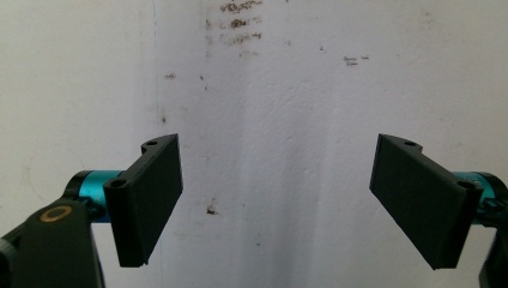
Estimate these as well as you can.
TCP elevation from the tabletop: 7 centimeters
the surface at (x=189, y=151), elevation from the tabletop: 0 centimeters
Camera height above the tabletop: 18 centimeters
